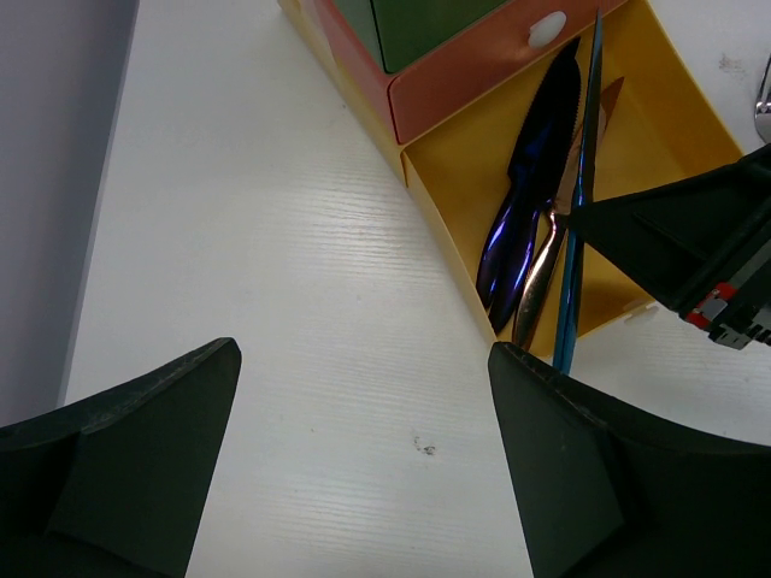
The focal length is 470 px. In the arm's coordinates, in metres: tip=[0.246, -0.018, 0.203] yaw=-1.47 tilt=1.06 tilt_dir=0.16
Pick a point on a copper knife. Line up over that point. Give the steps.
Copper knife: at (542, 265)
Going straight down, the gripper lands at: (398, 367)
Gap right in the image ≈ 0.102 m
Gap up in the image ≈ 0.072 m
Image right, in the arm's axes = (cos(yaw), sin(yaw)) = (cos(-1.47), sin(-1.47)) = (0.101, -0.995)
Image up, in the arm's axes = (-sin(yaw), cos(yaw)) = (0.995, 0.101)
Move = gap right × image right + gap up × image up = 0.102 × (0.101, -0.995) + 0.072 × (0.995, 0.101) = (0.082, -0.094) m
Target = tip + move = (0.246, -0.018) + (0.082, -0.094) = (0.328, -0.112) m
Length of the move = √(0.082² + (-0.094)²) = 0.125 m
Lined up to begin with (within 0.02 m)? 0.125 ≥ 0.02, so no
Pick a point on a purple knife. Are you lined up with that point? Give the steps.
Purple knife: at (530, 181)
Going straight down, the gripper lands at: (398, 367)
Gap right in the image ≈ 0.096 m
Gap up in the image ≈ 0.133 m
Image right, in the arm's axes = (cos(yaw), sin(yaw)) = (cos(-1.47), sin(-1.47)) = (0.101, -0.995)
Image up, in the arm's axes = (-sin(yaw), cos(yaw)) = (0.995, 0.101)
Move = gap right × image right + gap up × image up = 0.096 × (0.101, -0.995) + 0.133 × (0.995, 0.101) = (0.142, -0.082) m
Target = tip + move = (0.246, -0.018) + (0.142, -0.082) = (0.388, -0.100) m
Length of the move = √(0.142² + (-0.082)²) = 0.164 m
Lined up (within 0.02 m)? 0.164 ≥ 0.02, so no
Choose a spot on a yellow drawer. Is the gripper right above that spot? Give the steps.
Yellow drawer: at (675, 108)
Going straight down, the gripper lands at: (398, 367)
Gap right in the image ≈ 0.187 m
Gap up in the image ≈ 0.171 m
Image right, in the arm's axes = (cos(yaw), sin(yaw)) = (cos(-1.47), sin(-1.47)) = (0.101, -0.995)
Image up, in the arm's axes = (-sin(yaw), cos(yaw)) = (0.995, 0.101)
Move = gap right × image right + gap up × image up = 0.187 × (0.101, -0.995) + 0.171 × (0.995, 0.101) = (0.189, -0.169) m
Target = tip + move = (0.246, -0.018) + (0.189, -0.169) = (0.435, -0.187) m
Length of the move = √(0.189² + (-0.169)²) = 0.254 m
Lined up (within 0.02 m)? 0.254 ≥ 0.02, so no
